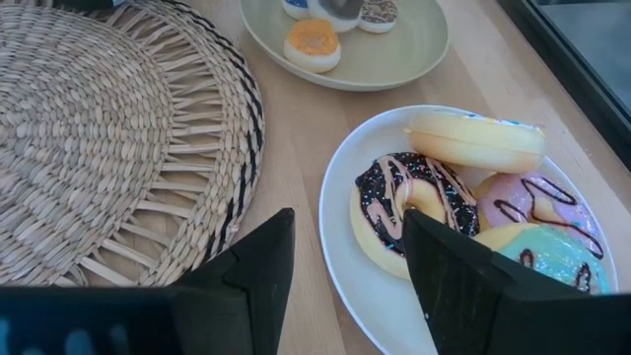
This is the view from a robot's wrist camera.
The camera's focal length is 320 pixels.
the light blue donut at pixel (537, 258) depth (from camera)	15.6 cm
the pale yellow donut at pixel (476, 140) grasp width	2.8 cm
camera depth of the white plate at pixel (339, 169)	21.6 cm
